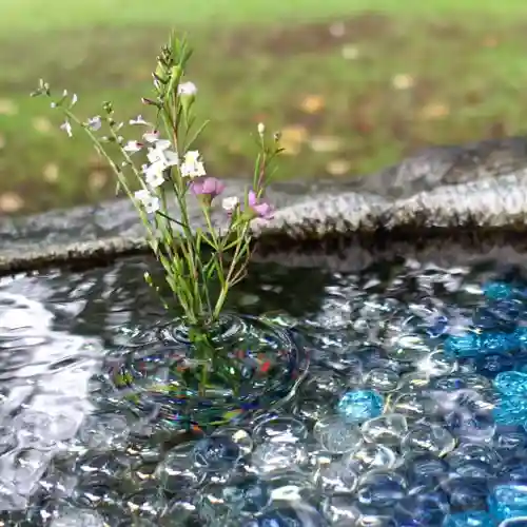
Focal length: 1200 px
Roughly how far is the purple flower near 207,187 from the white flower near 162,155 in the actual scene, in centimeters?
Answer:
~2.1 cm
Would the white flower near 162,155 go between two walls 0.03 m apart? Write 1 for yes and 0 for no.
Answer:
1
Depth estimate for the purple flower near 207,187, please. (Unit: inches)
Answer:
~18.0 in
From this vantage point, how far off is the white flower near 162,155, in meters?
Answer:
~0.449 m
